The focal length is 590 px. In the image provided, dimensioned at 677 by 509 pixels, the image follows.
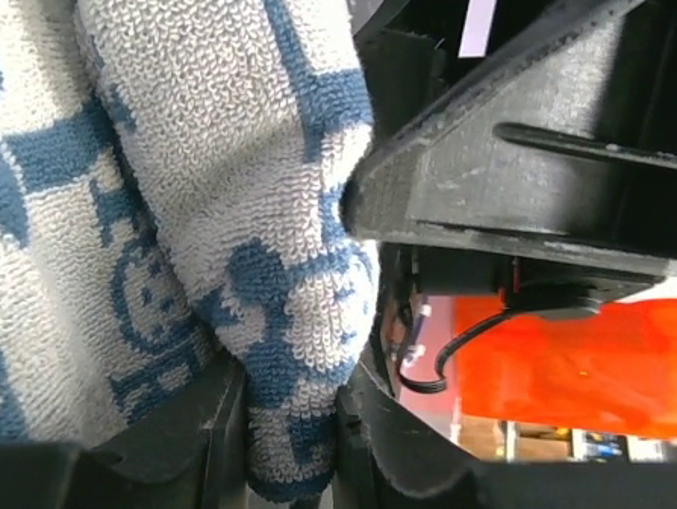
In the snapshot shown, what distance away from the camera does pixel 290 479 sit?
11.4cm

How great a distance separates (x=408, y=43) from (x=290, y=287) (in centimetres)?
10.7

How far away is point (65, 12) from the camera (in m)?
0.11

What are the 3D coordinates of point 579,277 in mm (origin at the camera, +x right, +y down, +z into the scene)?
(139, 14, 350)

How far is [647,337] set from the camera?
31.50 inches

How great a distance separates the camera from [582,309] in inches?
14.12

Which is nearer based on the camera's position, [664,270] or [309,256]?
[309,256]

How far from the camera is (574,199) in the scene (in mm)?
136

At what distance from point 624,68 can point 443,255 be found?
0.26 metres

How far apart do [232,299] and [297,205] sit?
2.2cm

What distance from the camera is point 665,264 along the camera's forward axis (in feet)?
0.45

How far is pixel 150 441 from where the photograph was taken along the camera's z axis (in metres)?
0.08

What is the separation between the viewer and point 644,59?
0.14 meters

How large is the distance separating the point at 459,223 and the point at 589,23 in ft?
0.15

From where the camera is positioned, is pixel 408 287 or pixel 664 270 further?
pixel 408 287

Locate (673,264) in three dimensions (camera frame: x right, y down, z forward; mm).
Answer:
(75, 2, 137)

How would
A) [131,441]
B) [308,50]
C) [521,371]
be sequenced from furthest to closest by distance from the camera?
[521,371] → [308,50] → [131,441]

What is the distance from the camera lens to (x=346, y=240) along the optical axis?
11.0 centimetres

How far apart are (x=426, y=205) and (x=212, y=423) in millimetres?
58

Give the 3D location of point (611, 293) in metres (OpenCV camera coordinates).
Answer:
(0.162, 0.024, 0.362)

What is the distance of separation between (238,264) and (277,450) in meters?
0.04

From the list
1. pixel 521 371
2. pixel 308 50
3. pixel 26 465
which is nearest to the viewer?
pixel 26 465

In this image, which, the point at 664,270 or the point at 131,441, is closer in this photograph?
the point at 131,441
